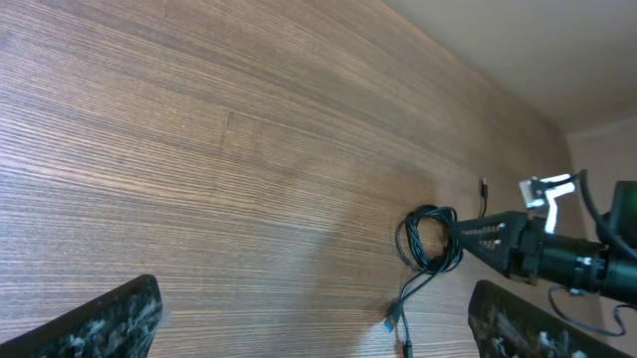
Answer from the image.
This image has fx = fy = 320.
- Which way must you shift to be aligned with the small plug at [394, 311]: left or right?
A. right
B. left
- A. right
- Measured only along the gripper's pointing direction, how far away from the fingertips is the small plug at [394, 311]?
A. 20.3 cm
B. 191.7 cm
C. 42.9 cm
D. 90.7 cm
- A. 20.3 cm
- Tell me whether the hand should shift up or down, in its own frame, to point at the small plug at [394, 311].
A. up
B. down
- B. down
